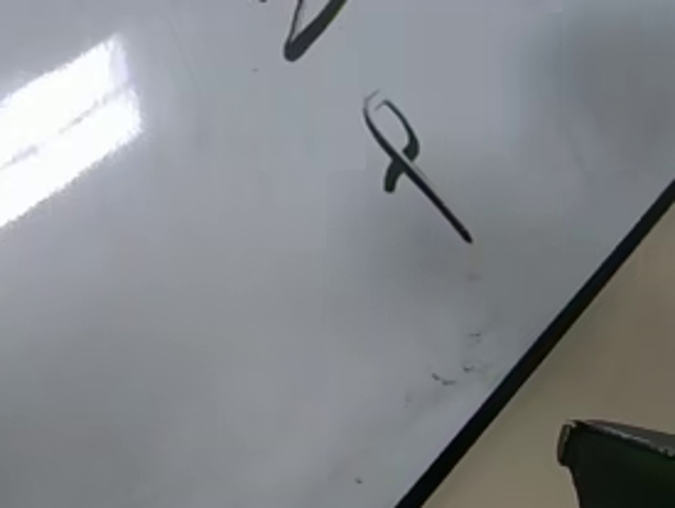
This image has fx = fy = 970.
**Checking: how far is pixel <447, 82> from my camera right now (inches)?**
8.9 inches

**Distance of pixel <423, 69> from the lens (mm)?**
221 millimetres

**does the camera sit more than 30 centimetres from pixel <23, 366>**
No

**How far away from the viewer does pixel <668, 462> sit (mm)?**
90 millimetres

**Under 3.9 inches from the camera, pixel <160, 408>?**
No

